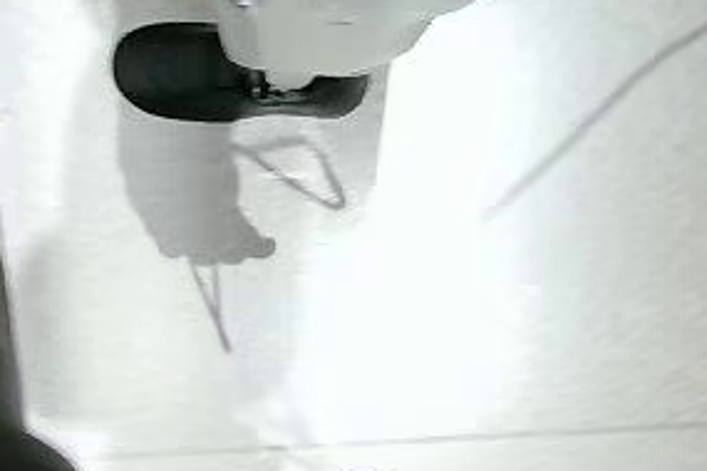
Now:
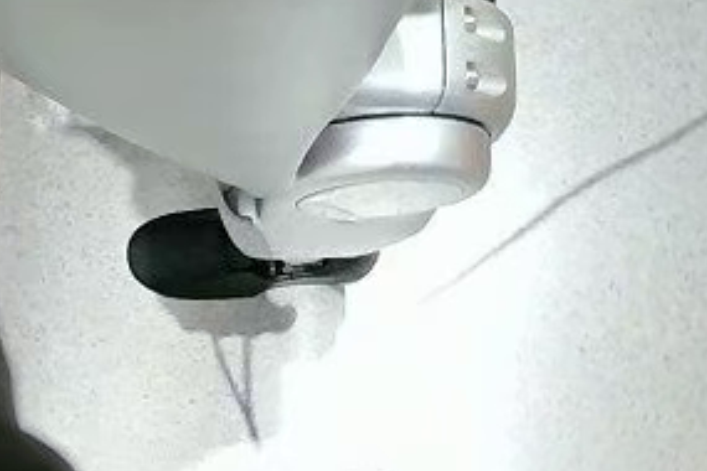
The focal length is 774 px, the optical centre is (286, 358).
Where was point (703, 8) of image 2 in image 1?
out of view
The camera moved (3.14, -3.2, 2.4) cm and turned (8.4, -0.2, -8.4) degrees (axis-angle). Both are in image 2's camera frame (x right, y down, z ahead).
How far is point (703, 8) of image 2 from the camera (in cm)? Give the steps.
Same point in image 1: out of view, so can't triangulate
Depth ≈ 56.8 cm
